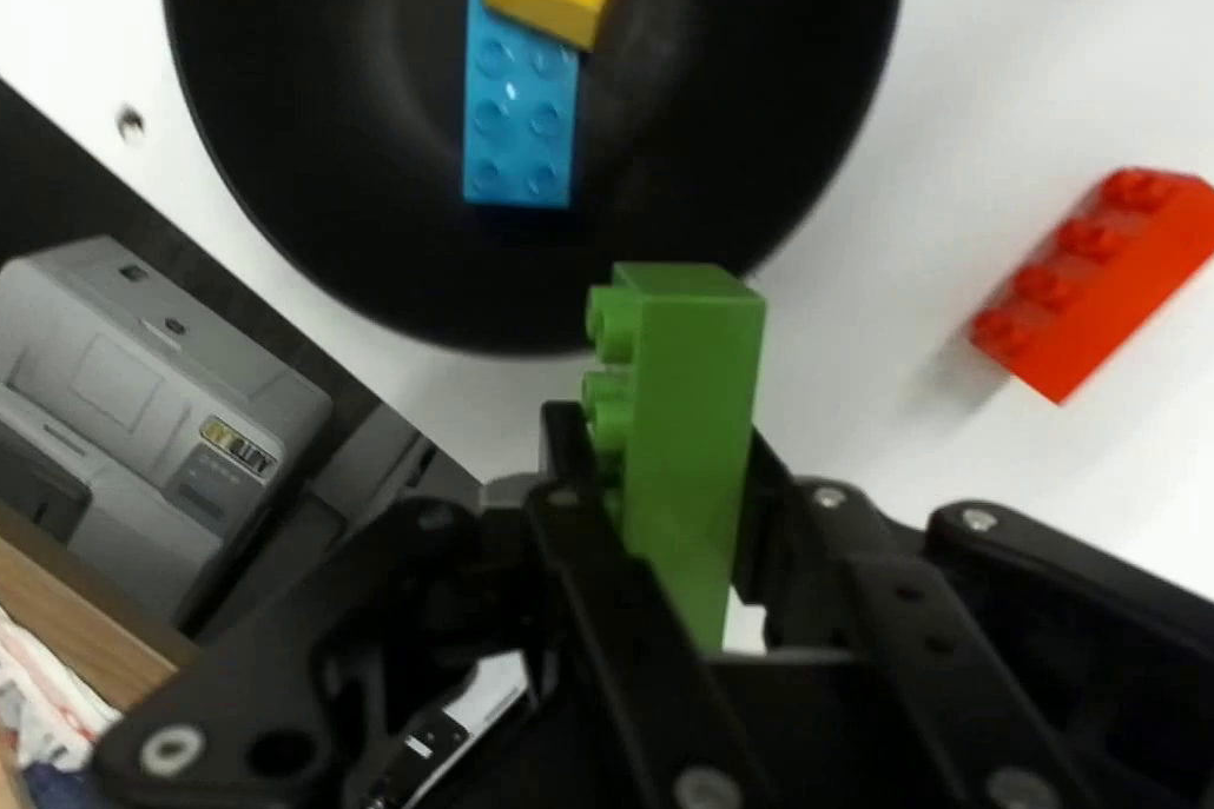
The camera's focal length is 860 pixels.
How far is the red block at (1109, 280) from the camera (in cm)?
24.5
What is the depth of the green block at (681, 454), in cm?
14.4
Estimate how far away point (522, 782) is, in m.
0.079
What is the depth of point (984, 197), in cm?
25.6
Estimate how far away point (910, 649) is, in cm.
8.7
